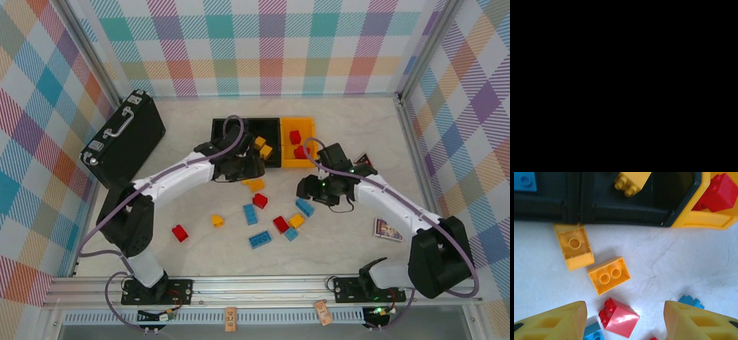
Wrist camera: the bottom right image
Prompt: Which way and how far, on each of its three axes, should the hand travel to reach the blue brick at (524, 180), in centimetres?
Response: Shift 9.8 cm to the left, 8.1 cm up and 8.5 cm forward.

